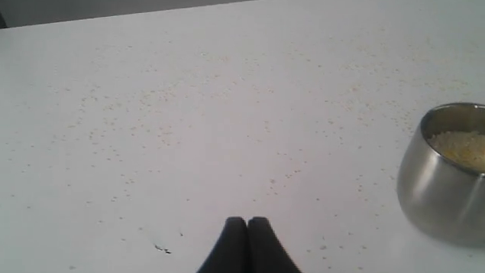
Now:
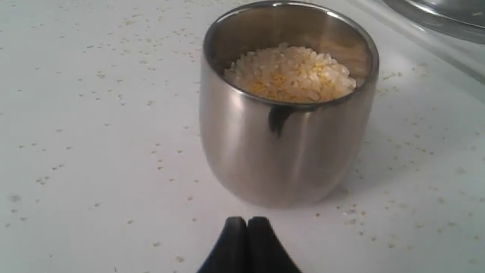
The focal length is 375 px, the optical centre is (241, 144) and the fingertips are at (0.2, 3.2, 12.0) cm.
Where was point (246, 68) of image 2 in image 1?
[443, 141]
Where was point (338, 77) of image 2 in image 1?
out of view
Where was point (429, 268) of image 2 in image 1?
out of view
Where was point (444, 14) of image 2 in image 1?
out of view
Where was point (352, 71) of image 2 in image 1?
out of view
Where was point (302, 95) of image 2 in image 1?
[481, 168]
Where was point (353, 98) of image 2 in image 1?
out of view
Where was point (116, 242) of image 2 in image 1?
[326, 224]
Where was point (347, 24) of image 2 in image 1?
out of view
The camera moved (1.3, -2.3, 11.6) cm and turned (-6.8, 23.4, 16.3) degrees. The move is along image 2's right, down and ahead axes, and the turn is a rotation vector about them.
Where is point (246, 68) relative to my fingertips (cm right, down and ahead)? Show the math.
Match in image 1: (443, 141)
Lens distortion: small, but the shift is too small to rely on once the turn is undone
Depth by eye ≈ 17.1 cm
Right of the camera = (x − centre x) × depth / focal length = (246 − 241) × 17.1 / 375 = 0.2 cm
Down from the camera = (y − centre y) × depth / focal length = (68 − 144) × 17.1 / 375 = -3.5 cm
From the fingertips = (right, down, depth) − fingertips = (0.2, -3.5, 17.1) − (0.2, 3.2, 12.0) = (0.0, -6.7, 5.1) cm
Would the fingertips close on that exact spot? no
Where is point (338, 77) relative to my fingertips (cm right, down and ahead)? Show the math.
Match in image 1: out of view, so can't triangulate
Depth by eye ≈ 16.2 cm
Right of the camera = (x − centre x) × depth / focal length = (338 − 241) × 16.2 / 375 = 4.2 cm
Down from the camera = (y − centre y) × depth / focal length = (77 − 144) × 16.2 / 375 = -2.9 cm
From the fingertips = (right, down, depth) − fingertips = (4.2, -2.9, 16.2) − (0.2, 3.2, 12.0) = (4.0, -6.1, 4.2) cm
Would the fingertips close on that exact spot? no
